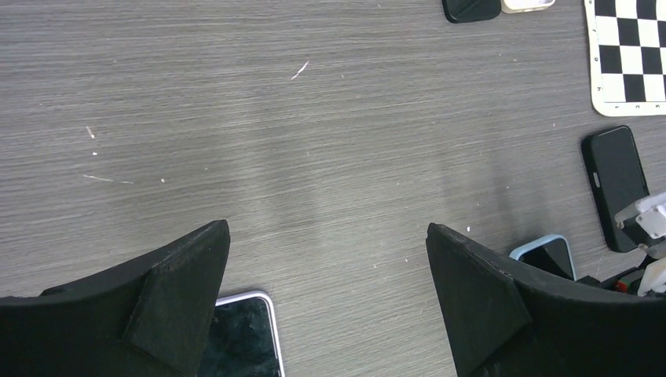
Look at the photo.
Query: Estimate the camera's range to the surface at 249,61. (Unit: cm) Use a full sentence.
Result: The surface at 249,61 is at a depth of 31.2 cm.
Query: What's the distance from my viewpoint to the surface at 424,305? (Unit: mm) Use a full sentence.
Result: Looking through the camera, the surface at 424,305 is about 349 mm away.
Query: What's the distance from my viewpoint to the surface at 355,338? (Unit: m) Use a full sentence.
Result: In this image, the depth of the surface at 355,338 is roughly 0.328 m.
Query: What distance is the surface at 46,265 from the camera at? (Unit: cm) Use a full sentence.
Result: The z-distance from the camera to the surface at 46,265 is 26.4 cm.
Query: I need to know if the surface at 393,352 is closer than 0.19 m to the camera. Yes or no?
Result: no
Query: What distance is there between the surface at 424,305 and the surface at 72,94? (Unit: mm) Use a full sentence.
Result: distance from the surface at 424,305 to the surface at 72,94 is roughly 373 mm
